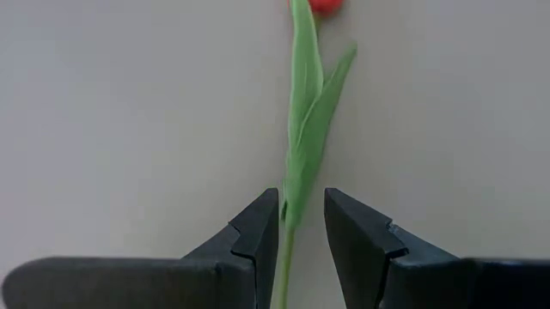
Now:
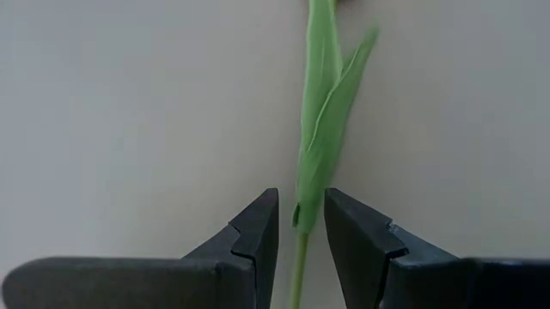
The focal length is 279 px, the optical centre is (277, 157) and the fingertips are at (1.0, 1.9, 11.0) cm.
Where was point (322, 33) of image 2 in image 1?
[307, 51]
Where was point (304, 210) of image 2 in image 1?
[291, 207]
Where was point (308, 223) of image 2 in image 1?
[295, 219]
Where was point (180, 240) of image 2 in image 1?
[184, 237]
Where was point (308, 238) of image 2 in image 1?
[294, 233]
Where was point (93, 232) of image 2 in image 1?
[103, 230]
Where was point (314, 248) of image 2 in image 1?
[302, 243]
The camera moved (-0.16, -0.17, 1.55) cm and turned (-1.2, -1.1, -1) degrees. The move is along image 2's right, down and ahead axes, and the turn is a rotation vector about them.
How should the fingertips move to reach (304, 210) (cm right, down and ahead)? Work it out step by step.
Same point in image 1: (291, 207)
Lens distortion: small
With the camera's turn undone = (291, 207) rotated by (1.2, 1.1, 1) degrees = (295, 201)
Parallax in x = 295 - 304 = -9 px, too small to triangulate
Depth by eye ≈ 12.1 cm
Right of the camera = (x - centre x) · depth / focal length = (304 - 277) · 12.1 / 279 = 1.2 cm
Down from the camera = (y - centre y) · depth / focal length = (210 - 157) · 12.1 / 279 = 2.3 cm
From the fingertips = (right, down, depth) - fingertips = (1.2, 2.3, 12.1) - (1.0, 1.9, 11.0) = (0.2, 0.4, 1.1) cm
Would closing now pinch that exact spot? maybe
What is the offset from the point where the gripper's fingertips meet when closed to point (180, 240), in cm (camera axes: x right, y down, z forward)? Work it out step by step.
Same point in image 1: (184, 237)
Lens distortion: small, but there's too little parallax to triangulate reliably
Depth by eye ≈ 12.1 cm
Right of the camera = (x - centre x) · depth / focal length = (180 - 277) · 12.1 / 279 = -4.2 cm
Down from the camera = (y - centre y) · depth / focal length = (240 - 157) · 12.1 / 279 = 3.6 cm
From the fingertips = (right, down, depth) - fingertips = (-4.2, 3.6, 12.1) - (1.0, 1.9, 11.0) = (-5.2, 1.7, 1.1) cm
Would closing now pinch that exact spot? no
